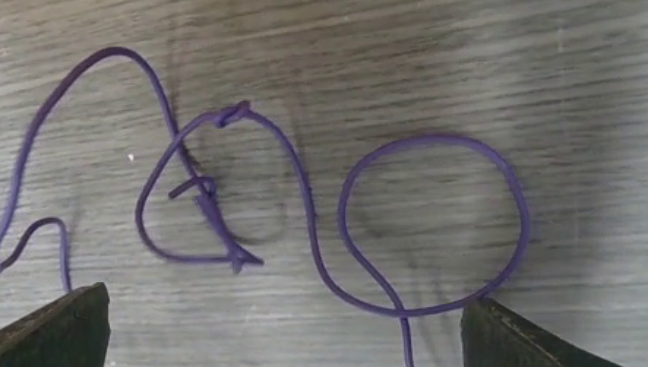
Roughly how far is the point at (644,249) from the point at (541,160) in the actual scene (cm)? Round it. Reply in plain English. -> The point at (644,249) and the point at (541,160) are 3 cm apart.
i need the depth for the point at (541,160)
Give it in cm. Round it. Reply in plain English. -> In camera coordinates, the point at (541,160) has a depth of 14 cm.
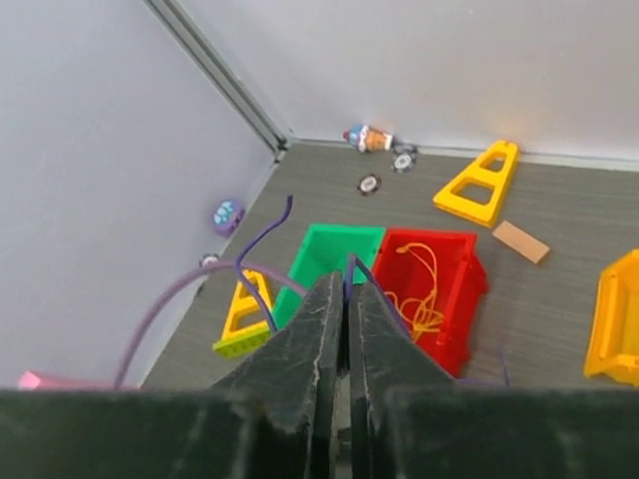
Roughly how far is the point at (511,175) from the point at (124,183) in the actual scene (cm)? Round it. Reply in plain English. -> The point at (511,175) and the point at (124,183) are 57 cm apart.
i need the depth for the point at (242,282)
Give it in cm. Round it. Reply in plain English. -> In camera coordinates, the point at (242,282) has a depth of 93 cm.
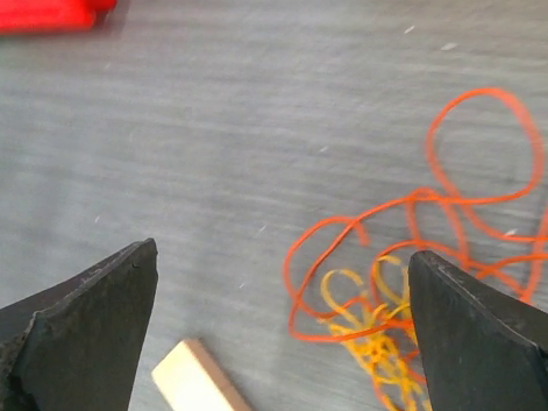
Roughly how far is the point at (415,248) from the point at (19,339) in the actual scene (cm)? Round it. Reply in plain English. -> The point at (415,248) and the point at (19,339) are 17 cm apart.
i need the depth for the point at (415,248)
Give it in cm. Round it. Reply in plain English. -> In camera coordinates, the point at (415,248) has a depth of 22 cm.
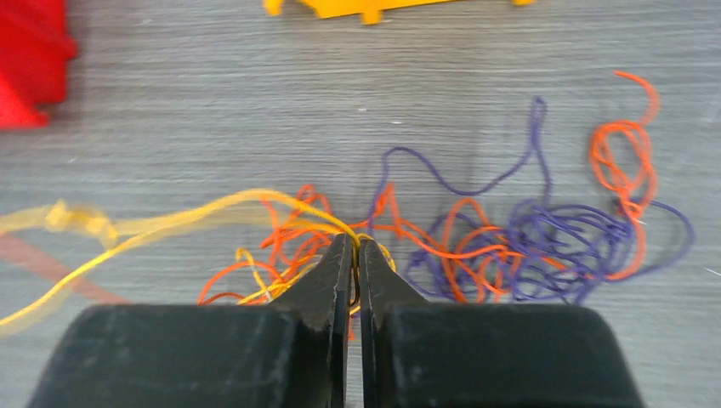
Roughly how far is the point at (115,72) from the point at (491,165) in the actual scene (cm)? Round it. Reply in plain English. -> The point at (115,72) and the point at (491,165) are 24 cm apart.
i need the depth for the point at (115,72)
Give it in cm. Round it. Reply in plain English. -> In camera coordinates, the point at (115,72) has a depth of 23 cm.
